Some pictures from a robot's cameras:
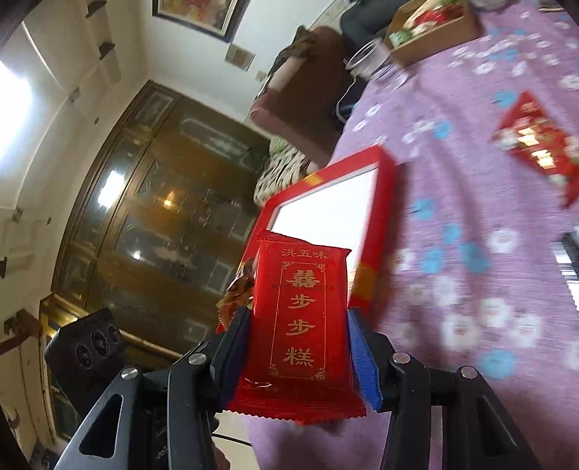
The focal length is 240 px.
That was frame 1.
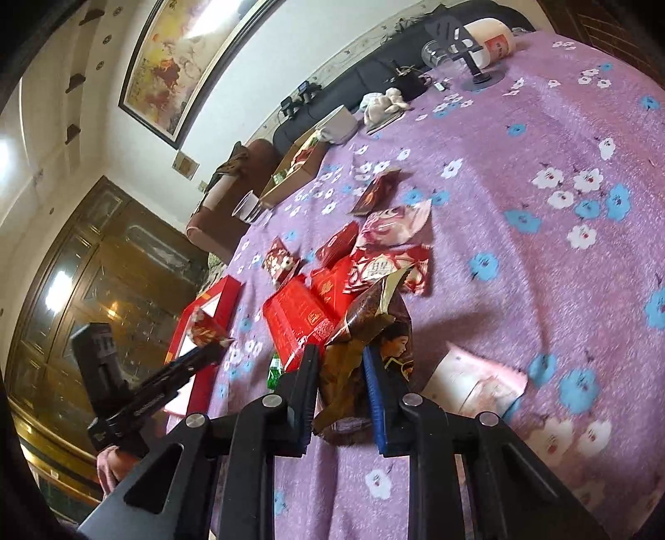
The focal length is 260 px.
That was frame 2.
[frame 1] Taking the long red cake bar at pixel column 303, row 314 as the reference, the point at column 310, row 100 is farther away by 3.5 ft.
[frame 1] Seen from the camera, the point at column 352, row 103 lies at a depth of 3.4 ft.
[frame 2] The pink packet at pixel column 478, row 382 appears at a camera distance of 0.3 ft.
